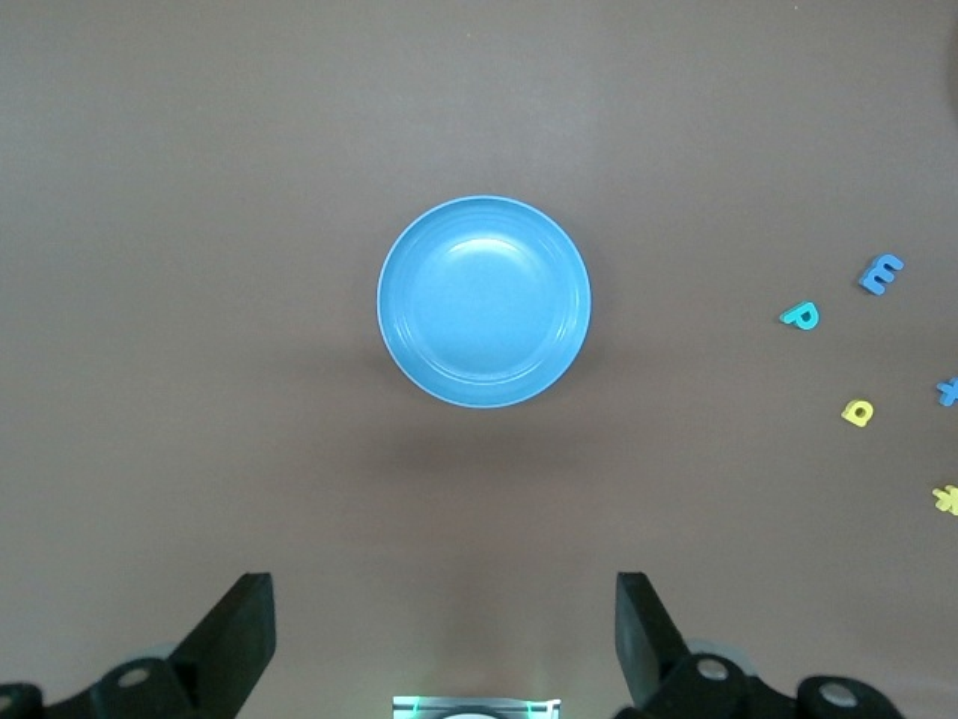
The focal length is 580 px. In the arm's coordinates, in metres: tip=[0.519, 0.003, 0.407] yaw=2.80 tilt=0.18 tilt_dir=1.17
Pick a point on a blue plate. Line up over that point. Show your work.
Blue plate: at (482, 300)
Going straight down, the gripper lands at: (477, 316)
Error right in the image ≈ 0.006 m
Error up in the image ≈ 0.016 m
Image right, in the arm's axes = (cos(yaw), sin(yaw)) = (cos(2.80), sin(2.80)) = (-0.942, 0.335)
Image up, in the arm's axes = (-sin(yaw), cos(yaw)) = (-0.335, -0.942)
Move = error right × image right + error up × image up = 0.006 × (-0.942, 0.335) + 0.016 × (-0.335, -0.942) = (-0.011, -0.013) m
Target = tip + move = (0.519, 0.003) + (-0.011, -0.013) = (0.508, -0.010) m
Length of the move = √((-0.011)² + (-0.013)²) = 0.017 m
Lined up to begin with (within 0.02 m)? 0.017 < 0.02, so yes
